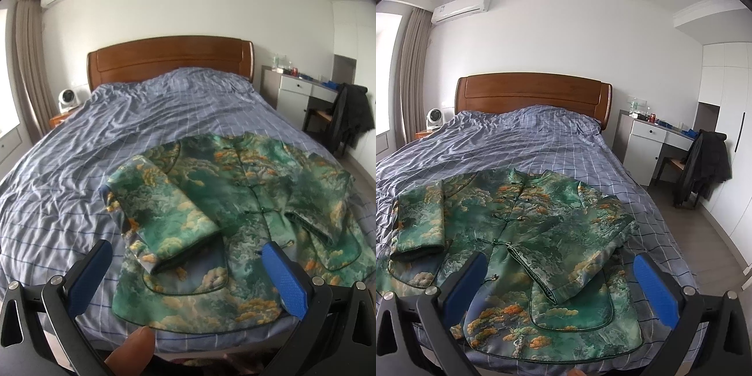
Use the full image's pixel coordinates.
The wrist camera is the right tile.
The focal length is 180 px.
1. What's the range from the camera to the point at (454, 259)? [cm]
28.4 centimeters
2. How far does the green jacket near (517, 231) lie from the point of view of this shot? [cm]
39.4 centimeters
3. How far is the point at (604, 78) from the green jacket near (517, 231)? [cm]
206.4 centimeters
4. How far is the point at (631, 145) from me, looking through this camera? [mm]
1712 millimeters
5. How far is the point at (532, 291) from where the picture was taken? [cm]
26.5 centimeters
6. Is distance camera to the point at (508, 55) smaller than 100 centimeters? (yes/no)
no
